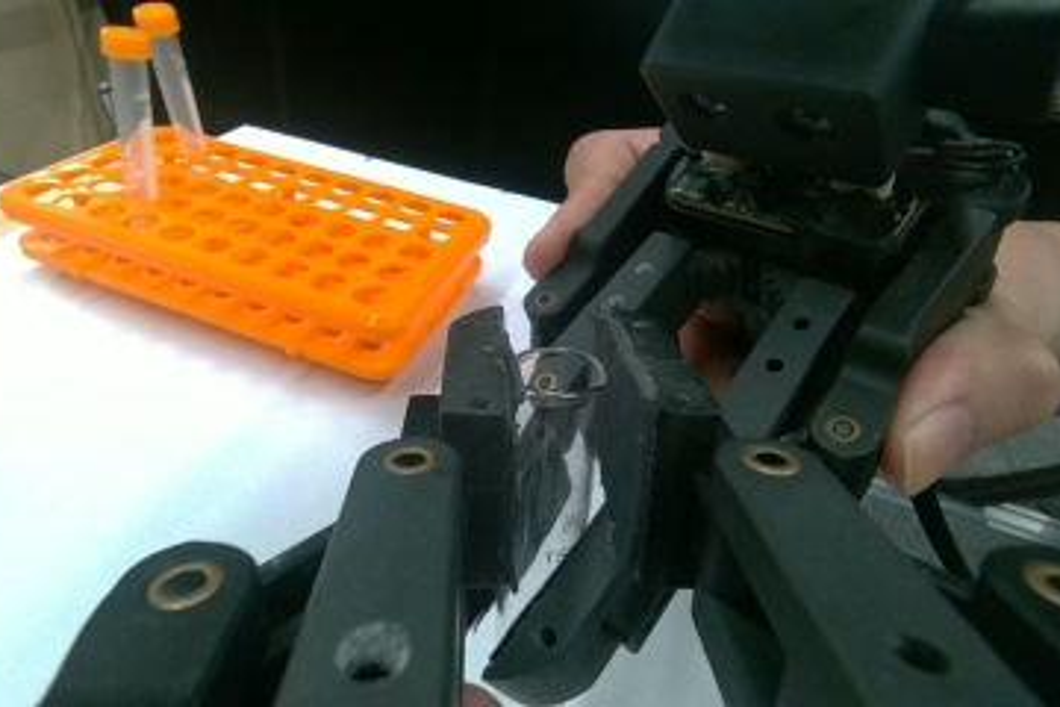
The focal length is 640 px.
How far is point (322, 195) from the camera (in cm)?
36.7
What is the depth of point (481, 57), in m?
1.022
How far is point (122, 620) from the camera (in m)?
0.055
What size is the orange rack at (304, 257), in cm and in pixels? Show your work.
Real span ≈ 24.7 cm
Edges: (20, 180), (450, 303)
Apparent span = √((450 − 20)² + (303 − 180)²) = 447 px
